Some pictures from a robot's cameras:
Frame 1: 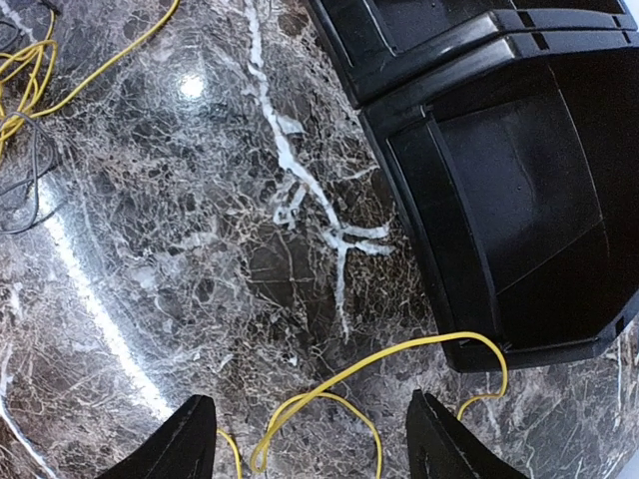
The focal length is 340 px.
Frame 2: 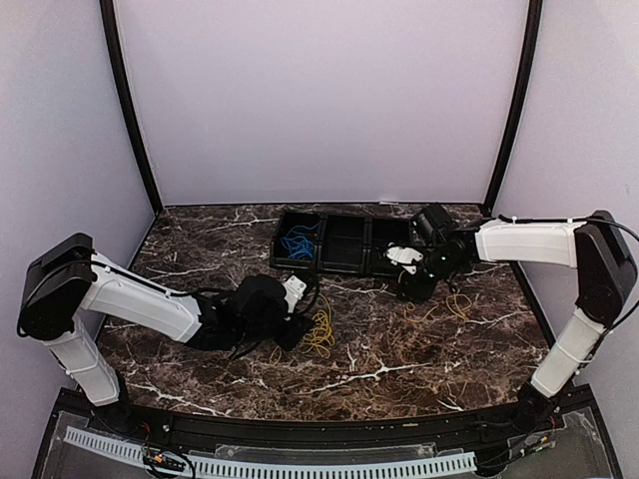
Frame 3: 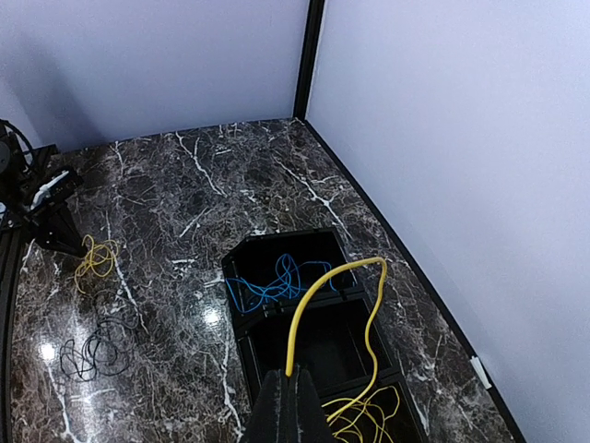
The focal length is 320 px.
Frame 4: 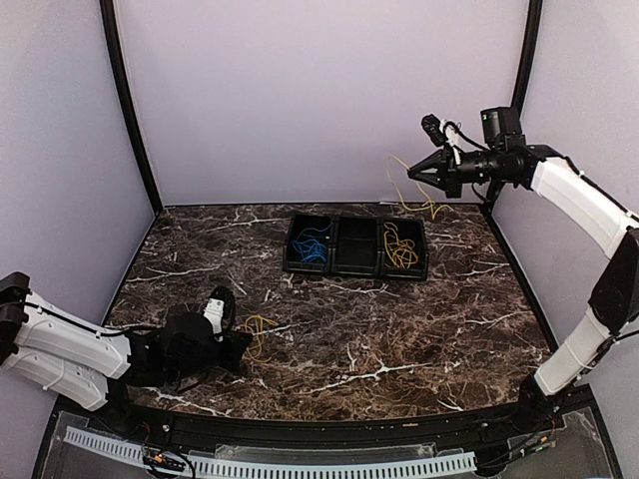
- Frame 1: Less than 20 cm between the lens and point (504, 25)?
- Yep.
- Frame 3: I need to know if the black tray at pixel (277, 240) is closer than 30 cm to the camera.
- Nope.
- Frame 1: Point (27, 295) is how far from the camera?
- Roughly 13.1 cm from the viewpoint.
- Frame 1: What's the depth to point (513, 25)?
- Approximately 8.6 cm.
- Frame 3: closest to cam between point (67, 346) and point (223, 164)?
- Point (67, 346) is nearer.
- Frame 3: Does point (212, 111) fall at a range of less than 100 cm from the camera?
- Yep.
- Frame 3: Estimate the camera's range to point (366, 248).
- Looks like 57.0 cm.
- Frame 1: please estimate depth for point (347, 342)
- Depth: 15.7 cm.
